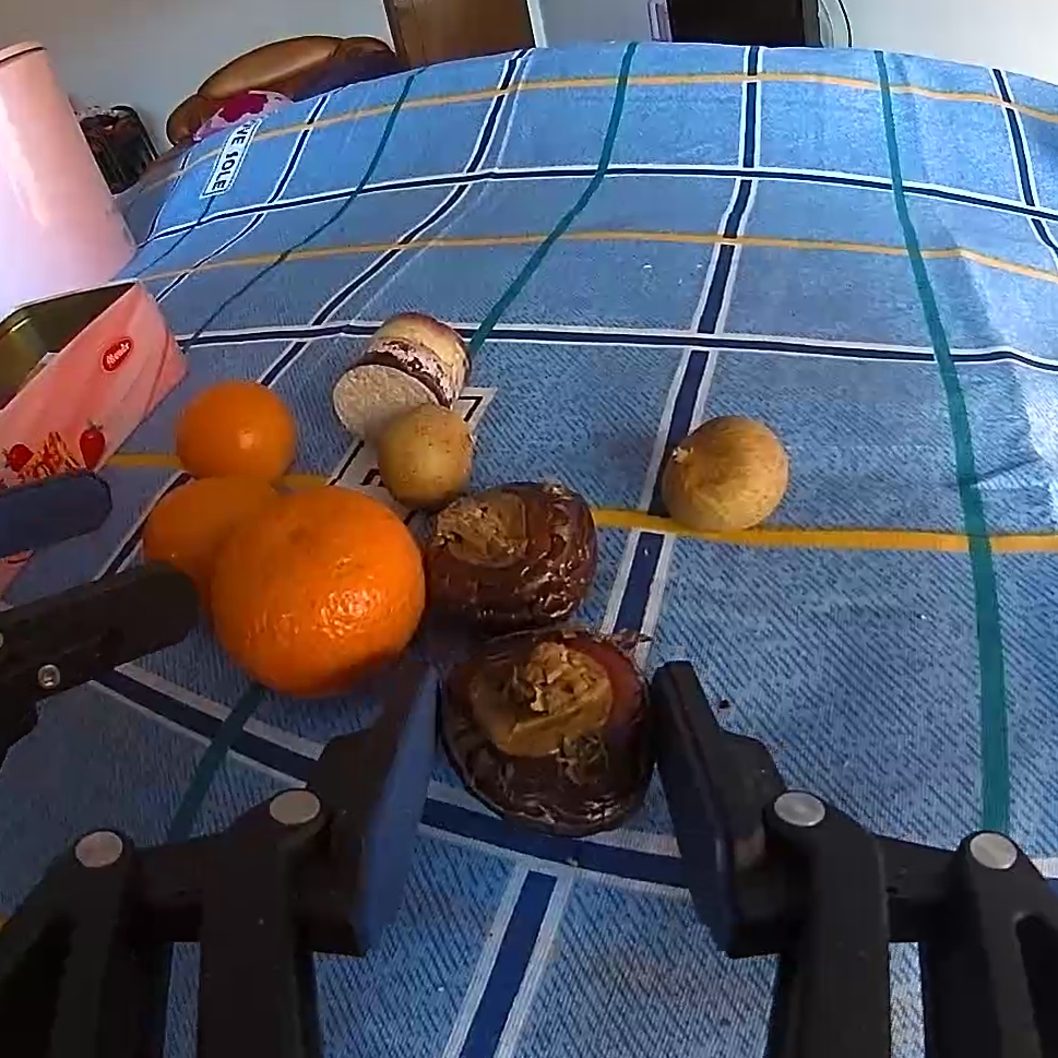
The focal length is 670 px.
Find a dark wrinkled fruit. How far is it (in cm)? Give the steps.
Location: (546, 733)
Edge pixels: (445, 746), (648, 723)
Span in the image = √((648 - 445)² + (746 - 723)²) = 204 px
Physical span ≈ 3.3 cm
Depth = focal length × physical span / span in the image = 670 × 3.3 / 204 = 10.8 cm
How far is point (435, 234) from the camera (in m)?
0.309
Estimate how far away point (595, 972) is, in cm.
9.1
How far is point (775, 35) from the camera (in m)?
1.242
